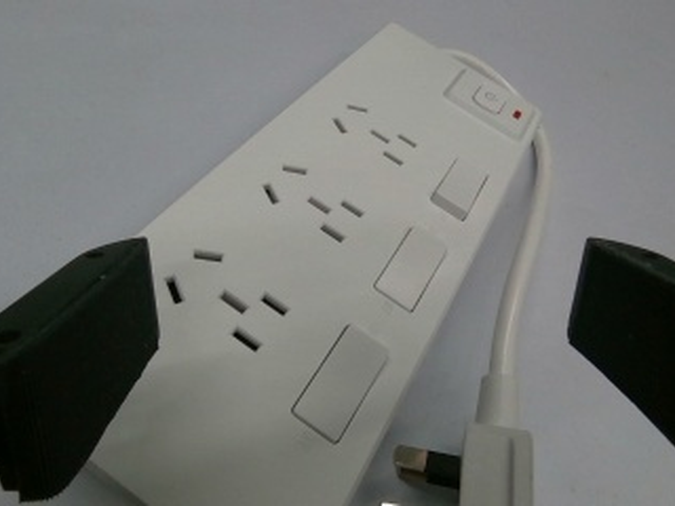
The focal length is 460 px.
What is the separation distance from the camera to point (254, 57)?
21.5 centimetres

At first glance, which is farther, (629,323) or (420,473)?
(420,473)

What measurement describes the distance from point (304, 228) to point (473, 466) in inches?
3.12

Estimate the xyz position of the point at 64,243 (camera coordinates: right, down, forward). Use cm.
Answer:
(-8.7, -0.3, 14.4)

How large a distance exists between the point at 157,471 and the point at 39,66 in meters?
0.17

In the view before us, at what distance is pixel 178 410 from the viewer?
10.6 cm

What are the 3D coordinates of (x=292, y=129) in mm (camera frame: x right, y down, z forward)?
(-16, -44, 163)

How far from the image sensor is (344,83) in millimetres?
185

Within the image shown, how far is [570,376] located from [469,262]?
0.06 m

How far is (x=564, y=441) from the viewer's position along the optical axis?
0.15 m

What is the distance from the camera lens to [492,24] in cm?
29.0

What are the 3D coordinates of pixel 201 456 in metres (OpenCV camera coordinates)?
(-0.030, 0.046, 0.102)

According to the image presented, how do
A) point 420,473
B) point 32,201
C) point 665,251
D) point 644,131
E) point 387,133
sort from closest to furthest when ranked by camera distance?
1. point 420,473
2. point 32,201
3. point 387,133
4. point 665,251
5. point 644,131

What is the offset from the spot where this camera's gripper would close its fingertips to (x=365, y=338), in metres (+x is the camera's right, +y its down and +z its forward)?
(-0.001, 0.016, 0.013)

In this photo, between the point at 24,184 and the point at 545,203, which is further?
the point at 545,203

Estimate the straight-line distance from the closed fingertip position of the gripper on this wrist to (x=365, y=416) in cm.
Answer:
3.4

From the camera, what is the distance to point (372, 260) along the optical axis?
14.1 centimetres

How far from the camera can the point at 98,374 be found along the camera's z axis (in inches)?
2.84

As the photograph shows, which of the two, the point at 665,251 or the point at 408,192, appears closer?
the point at 408,192

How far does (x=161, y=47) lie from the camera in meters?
0.20

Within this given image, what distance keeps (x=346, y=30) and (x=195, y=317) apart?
0.628 ft

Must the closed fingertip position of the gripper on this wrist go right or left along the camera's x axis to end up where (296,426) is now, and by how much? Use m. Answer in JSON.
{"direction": "left", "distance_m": 0.018}

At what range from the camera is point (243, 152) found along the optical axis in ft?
0.50

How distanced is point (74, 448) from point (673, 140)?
1.082ft

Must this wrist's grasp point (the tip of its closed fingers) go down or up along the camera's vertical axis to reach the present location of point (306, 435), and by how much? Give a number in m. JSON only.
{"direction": "down", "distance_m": 0.036}

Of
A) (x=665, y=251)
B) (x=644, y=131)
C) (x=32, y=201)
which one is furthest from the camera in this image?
(x=644, y=131)

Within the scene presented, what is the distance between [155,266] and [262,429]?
52 mm
